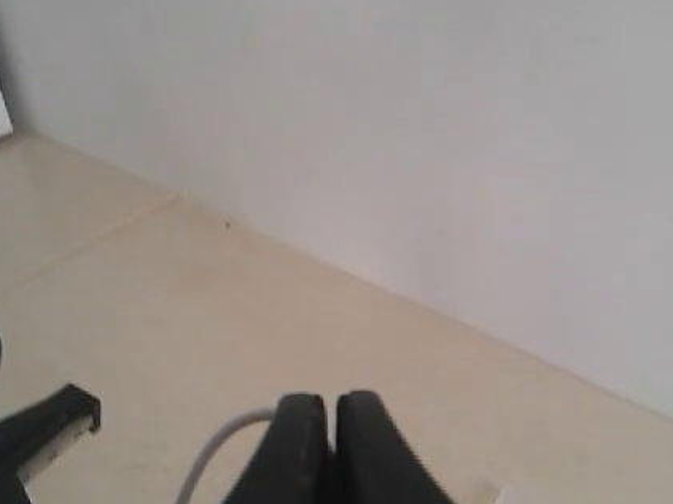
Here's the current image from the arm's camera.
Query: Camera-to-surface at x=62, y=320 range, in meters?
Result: 0.934
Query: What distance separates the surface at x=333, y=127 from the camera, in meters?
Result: 0.868
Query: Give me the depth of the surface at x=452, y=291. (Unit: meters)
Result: 0.876
